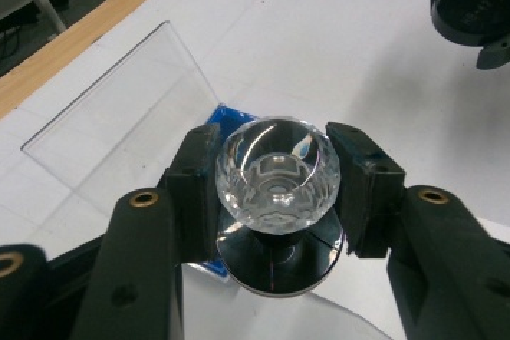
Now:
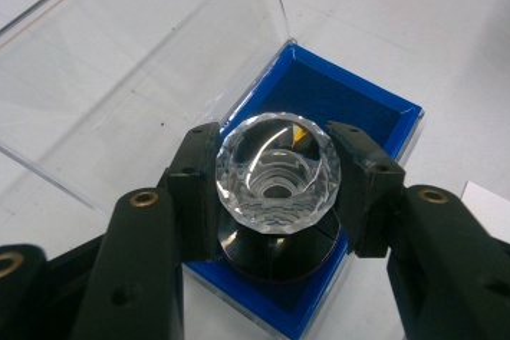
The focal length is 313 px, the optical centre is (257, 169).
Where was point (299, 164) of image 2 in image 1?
moved
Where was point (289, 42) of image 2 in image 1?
[219, 105]
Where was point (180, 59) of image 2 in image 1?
[154, 126]
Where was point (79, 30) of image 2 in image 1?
[90, 118]
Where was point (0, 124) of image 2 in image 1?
[41, 180]
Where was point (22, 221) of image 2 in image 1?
[56, 236]
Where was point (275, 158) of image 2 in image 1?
moved
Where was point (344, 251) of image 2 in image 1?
hidden
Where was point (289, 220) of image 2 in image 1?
moved
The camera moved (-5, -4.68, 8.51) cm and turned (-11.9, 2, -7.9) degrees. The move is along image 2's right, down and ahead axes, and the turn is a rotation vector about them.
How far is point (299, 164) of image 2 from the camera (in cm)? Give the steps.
Same point in image 1: it moved, so can't triangulate
Estimated depth ~ 9.1 cm
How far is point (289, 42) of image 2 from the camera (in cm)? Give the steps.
Same point in image 1: (219, 105)
Lens distortion: small
With the camera's turn undone = (219, 105) rotated by (11.9, -2, 7.9) degrees = (219, 27)
Disparity in x = 219 - 289 = -70 px
Pixels from centre = 219 - 257 = -38 px
Depth = (focal length * move right - pixels from centre * move ahead) / disparity = (313 * (-5) - (-38) * 8.51) / (-70) = (-1565 - (-323.38)) / (-70) = -1241.62 / (-70) = 17.7 cm
